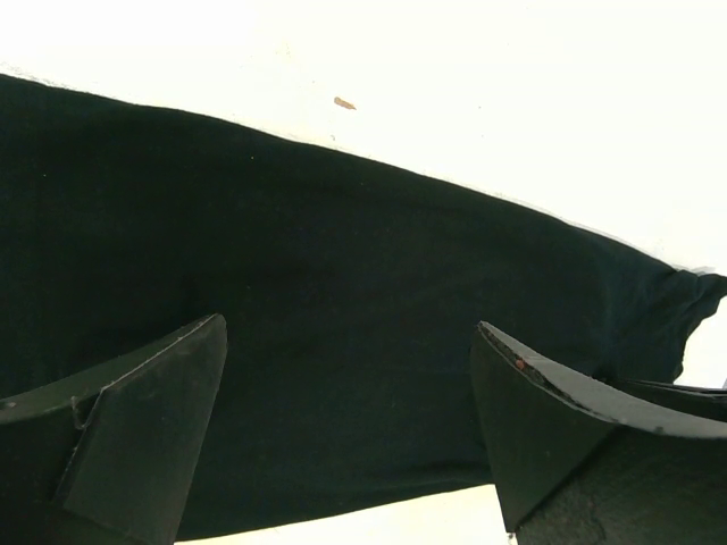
depth at the surface at column 694, row 317 (centimeters) = 48.5
camera-nearest of the surface at column 579, row 416 and the black t-shirt seen at column 341, row 273 = surface at column 579, row 416
true distance the surface at column 579, row 416 to the black t-shirt seen at column 341, row 273 (centimeters) = 17.8
lens-to-surface at column 708, row 186 distance (centimeters) = 43.7
Distance (the surface at column 174, row 26, the surface at column 241, row 472) (centimeters) = 22.1
estimated depth of the surface at column 454, row 402 (centimeters) = 32.8
the surface at column 241, row 472 vs the surface at column 174, row 26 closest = surface at column 174, row 26
